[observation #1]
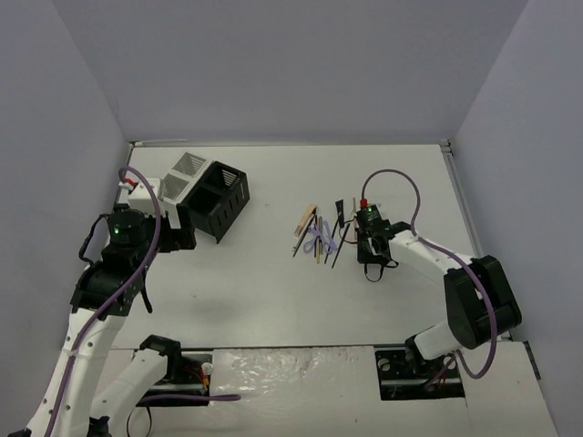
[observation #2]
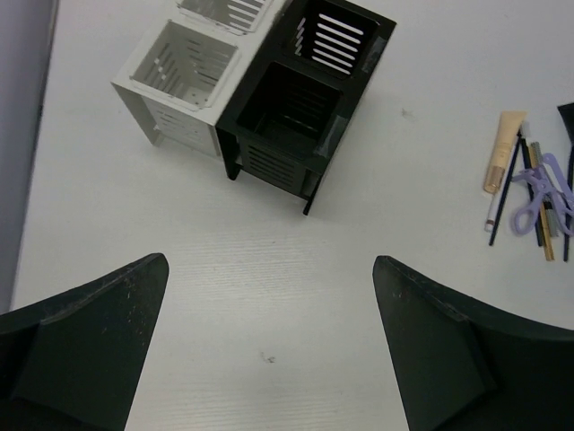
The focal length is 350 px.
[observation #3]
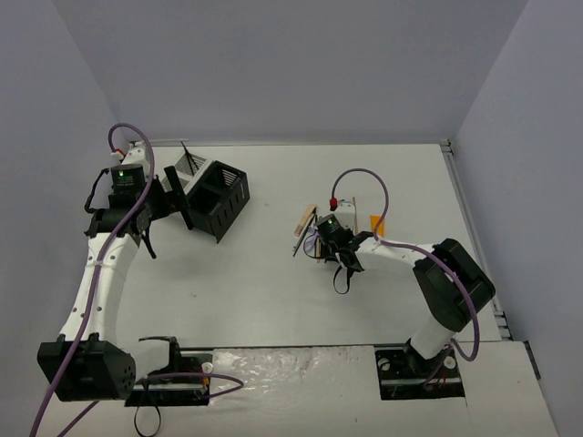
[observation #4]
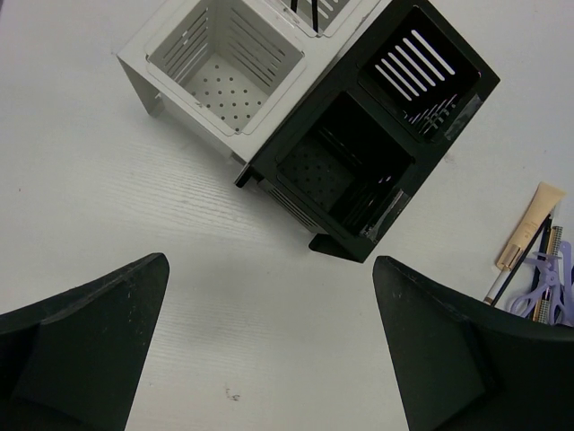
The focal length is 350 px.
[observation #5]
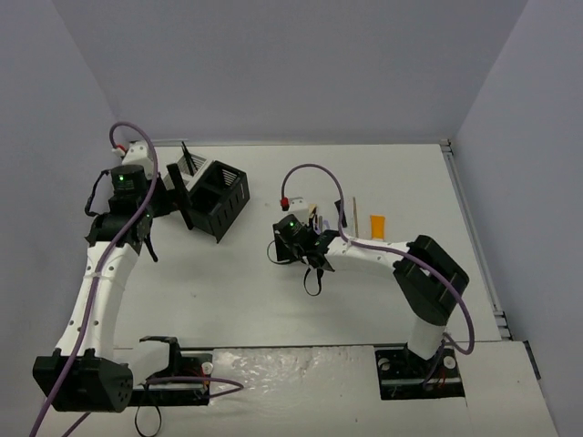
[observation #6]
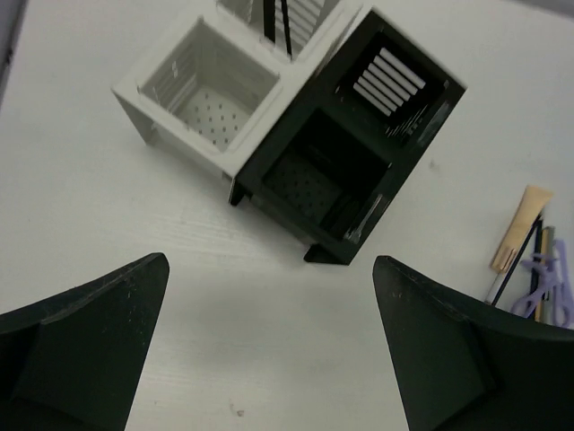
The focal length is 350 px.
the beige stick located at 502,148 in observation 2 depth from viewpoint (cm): 44.1
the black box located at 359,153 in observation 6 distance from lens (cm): 29.1
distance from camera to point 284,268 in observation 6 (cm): 38.2
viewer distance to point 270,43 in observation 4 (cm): 25.8
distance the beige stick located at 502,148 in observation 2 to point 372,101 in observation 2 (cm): 17.6
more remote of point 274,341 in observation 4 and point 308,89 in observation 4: point 274,341 in observation 4
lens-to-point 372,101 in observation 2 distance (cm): 47.2
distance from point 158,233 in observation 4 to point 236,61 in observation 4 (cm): 18.0
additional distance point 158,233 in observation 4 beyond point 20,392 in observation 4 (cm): 27.7
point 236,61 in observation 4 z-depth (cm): 32.1
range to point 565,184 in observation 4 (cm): 44.3
